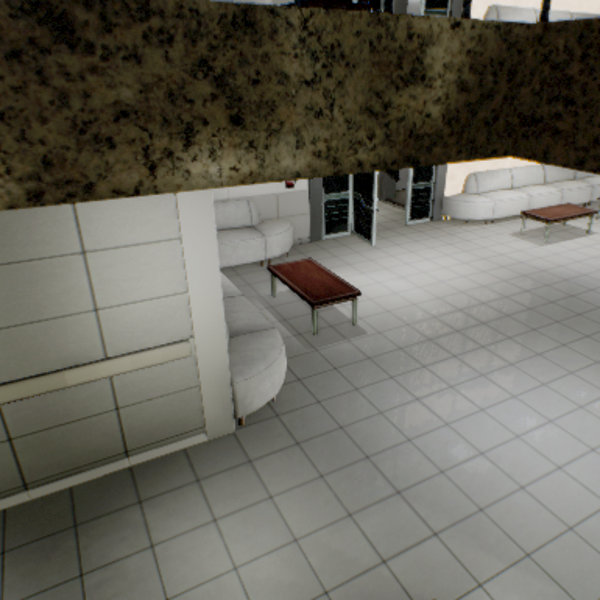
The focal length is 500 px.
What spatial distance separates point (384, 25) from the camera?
3.13 ft

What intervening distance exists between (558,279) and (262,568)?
23.7 feet

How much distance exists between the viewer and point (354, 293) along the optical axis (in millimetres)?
6929

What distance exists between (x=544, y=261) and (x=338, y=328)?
4.91 meters

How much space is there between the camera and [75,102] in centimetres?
79

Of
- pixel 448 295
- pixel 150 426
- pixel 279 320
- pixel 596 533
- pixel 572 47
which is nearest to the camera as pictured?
pixel 572 47

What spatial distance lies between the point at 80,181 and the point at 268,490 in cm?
408

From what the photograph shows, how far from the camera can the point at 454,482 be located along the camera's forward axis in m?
4.43

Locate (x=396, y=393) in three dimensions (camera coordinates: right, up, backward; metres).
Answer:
(1.13, -1.08, -5.67)

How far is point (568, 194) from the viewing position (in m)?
12.4

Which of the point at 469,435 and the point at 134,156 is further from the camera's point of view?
the point at 469,435

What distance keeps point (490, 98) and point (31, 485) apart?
4773 millimetres

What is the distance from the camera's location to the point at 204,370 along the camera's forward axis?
4.75 m

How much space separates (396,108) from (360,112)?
9 cm

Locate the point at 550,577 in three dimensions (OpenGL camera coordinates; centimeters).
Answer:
(186, -205, -356)

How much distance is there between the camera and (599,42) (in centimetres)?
97

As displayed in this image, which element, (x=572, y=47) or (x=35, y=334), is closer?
(x=572, y=47)

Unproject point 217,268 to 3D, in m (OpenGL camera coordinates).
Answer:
(-0.70, 0.27, -4.42)

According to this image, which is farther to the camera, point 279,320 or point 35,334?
point 279,320

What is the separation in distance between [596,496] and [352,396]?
254 centimetres

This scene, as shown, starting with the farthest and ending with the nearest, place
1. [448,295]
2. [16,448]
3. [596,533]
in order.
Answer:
[448,295] → [16,448] → [596,533]

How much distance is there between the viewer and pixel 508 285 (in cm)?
835

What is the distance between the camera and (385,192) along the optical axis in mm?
13909
